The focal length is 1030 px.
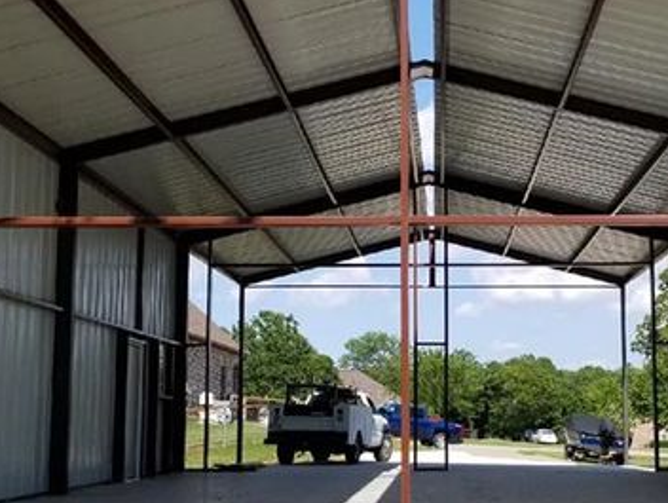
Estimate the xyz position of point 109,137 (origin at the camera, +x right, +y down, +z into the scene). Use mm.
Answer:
(-2901, -1465, 13742)

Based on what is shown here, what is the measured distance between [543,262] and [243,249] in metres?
6.58

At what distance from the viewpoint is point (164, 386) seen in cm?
1865

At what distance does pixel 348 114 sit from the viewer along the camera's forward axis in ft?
48.3

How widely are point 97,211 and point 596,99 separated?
7140mm

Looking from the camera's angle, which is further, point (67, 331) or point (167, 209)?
point (167, 209)

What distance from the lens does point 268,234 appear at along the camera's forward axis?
64.3ft

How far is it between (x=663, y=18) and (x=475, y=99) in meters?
4.12

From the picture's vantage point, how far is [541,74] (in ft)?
42.3

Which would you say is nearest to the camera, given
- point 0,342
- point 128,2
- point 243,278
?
point 128,2

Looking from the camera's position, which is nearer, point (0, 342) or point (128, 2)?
point (128, 2)

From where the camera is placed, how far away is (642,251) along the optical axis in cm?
2084

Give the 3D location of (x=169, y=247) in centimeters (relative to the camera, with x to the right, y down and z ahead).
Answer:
(-291, -5, 1872)

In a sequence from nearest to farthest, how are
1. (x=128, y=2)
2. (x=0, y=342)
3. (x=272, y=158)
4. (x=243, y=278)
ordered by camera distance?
(x=128, y=2), (x=0, y=342), (x=272, y=158), (x=243, y=278)

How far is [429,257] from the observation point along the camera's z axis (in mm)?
19668

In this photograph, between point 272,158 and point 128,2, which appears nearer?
point 128,2

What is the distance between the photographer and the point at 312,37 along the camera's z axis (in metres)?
11.7

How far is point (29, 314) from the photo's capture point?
41.6 feet

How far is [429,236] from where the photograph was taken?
19610mm

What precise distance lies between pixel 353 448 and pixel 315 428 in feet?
3.57

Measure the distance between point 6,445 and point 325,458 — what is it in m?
12.7

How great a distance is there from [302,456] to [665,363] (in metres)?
21.5

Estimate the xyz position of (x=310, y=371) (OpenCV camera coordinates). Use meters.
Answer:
(-1.43, 7.40, 63.52)
